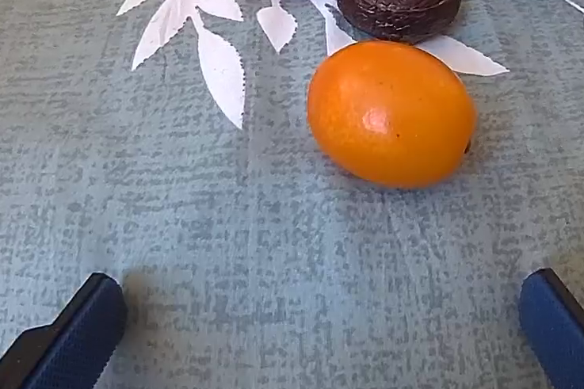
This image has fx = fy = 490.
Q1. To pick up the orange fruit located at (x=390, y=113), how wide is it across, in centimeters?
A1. 4.2 cm

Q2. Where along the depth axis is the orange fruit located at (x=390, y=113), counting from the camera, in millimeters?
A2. 112 mm

